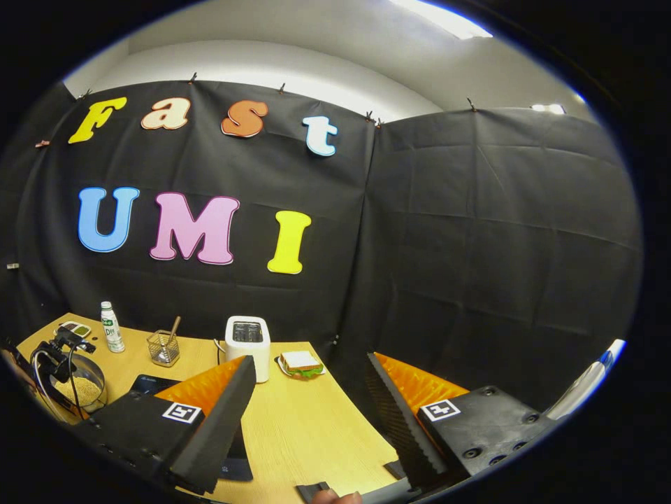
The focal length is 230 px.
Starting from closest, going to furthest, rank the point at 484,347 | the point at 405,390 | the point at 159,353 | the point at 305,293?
the point at 405,390
the point at 159,353
the point at 484,347
the point at 305,293

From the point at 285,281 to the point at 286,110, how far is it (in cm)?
100.1

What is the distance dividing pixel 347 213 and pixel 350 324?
660 mm

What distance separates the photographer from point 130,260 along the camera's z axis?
2.213 feet

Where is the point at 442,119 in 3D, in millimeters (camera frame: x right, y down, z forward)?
(542, -722, 822)

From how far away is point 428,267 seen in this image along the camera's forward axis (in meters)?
0.849

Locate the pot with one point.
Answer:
(86, 390)

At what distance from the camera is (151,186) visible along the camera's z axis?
2.271 feet

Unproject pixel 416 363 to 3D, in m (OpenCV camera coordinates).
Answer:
(0.353, 0.518, 0.791)

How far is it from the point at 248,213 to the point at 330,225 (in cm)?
40.2

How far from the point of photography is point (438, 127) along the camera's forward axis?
842 millimetres

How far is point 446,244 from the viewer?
796 mm

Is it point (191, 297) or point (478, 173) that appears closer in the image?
point (478, 173)

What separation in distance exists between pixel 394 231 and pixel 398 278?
0.790ft

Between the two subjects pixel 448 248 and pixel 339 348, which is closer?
pixel 448 248

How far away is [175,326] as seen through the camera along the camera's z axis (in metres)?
0.562

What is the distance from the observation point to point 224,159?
2.753ft

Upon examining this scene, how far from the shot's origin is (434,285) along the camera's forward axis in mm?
814

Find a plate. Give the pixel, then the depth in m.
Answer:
[282,369], 0.625 m
